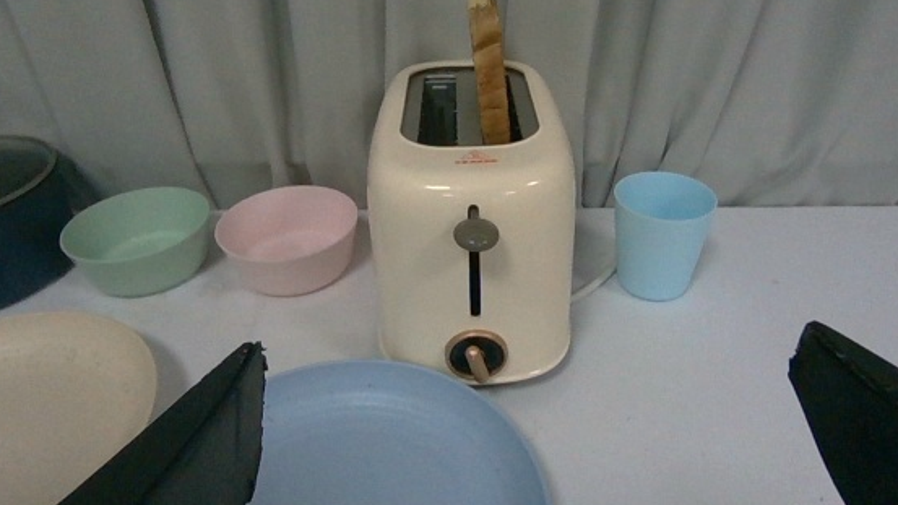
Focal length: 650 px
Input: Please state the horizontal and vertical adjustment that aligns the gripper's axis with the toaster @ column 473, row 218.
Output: right 0.1 in, then down 4.6 in
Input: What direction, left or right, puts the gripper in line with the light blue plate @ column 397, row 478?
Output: left
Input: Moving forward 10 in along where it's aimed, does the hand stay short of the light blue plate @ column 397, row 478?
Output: no
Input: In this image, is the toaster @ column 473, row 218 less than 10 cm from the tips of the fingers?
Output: no
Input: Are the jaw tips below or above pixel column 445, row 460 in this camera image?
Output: above
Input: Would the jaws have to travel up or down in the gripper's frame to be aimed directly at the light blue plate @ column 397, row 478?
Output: down
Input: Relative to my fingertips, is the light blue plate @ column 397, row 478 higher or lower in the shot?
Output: lower
